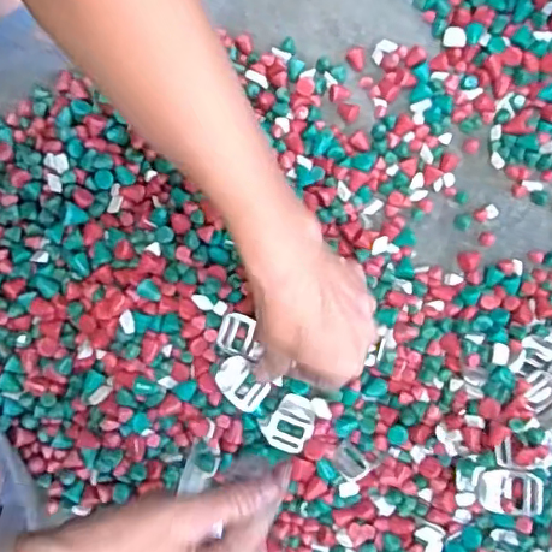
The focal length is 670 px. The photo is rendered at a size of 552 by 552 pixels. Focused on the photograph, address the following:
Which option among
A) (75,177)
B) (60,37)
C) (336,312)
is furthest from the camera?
(75,177)

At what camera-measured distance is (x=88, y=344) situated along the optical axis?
0.47 meters

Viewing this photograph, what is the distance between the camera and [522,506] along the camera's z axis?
0.42 meters

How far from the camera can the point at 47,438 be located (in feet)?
1.54

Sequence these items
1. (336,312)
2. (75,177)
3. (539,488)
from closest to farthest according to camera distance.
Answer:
(336,312) → (539,488) → (75,177)

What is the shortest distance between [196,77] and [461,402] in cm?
28.3

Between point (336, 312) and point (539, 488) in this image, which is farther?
point (539, 488)

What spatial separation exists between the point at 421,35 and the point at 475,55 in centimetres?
4.4

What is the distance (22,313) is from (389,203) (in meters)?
0.28

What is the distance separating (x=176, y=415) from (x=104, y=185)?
0.17m

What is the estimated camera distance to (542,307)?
18.94 inches

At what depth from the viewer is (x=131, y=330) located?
0.46m

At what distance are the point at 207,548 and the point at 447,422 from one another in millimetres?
195

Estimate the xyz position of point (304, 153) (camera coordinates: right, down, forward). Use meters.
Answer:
(0.021, -0.091, 0.502)

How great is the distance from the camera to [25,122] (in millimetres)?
504

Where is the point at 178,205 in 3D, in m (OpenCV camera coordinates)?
(-0.068, -0.049, 0.473)

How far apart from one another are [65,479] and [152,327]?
4.85 inches

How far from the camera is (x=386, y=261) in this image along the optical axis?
0.49 meters

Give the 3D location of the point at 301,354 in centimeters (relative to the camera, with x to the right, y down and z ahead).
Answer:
(1.4, 4.5, 38.4)

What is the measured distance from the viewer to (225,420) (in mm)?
466

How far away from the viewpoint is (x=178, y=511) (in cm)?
33.8

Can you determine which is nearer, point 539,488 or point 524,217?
point 539,488

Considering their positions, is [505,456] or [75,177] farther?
[75,177]
